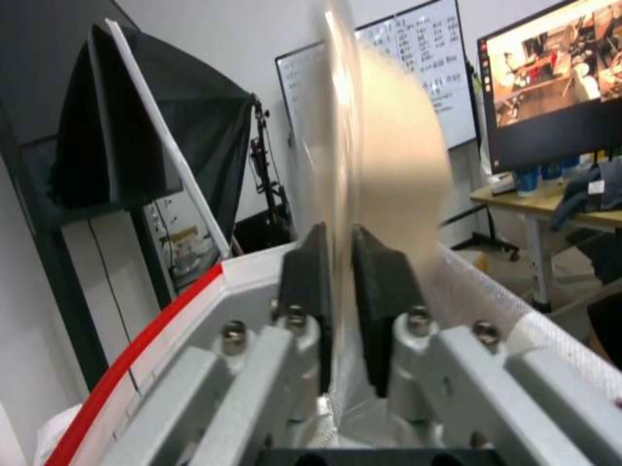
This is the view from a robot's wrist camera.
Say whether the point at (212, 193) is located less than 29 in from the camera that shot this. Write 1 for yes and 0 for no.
0
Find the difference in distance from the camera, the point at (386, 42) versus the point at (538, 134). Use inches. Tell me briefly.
About 53.3 in further away.
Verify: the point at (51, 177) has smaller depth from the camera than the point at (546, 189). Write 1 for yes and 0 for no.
1
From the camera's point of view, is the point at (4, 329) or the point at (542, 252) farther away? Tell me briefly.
The point at (542, 252), by depth.
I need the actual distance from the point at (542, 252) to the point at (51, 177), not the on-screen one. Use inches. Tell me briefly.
About 57.7 in, straight-line.
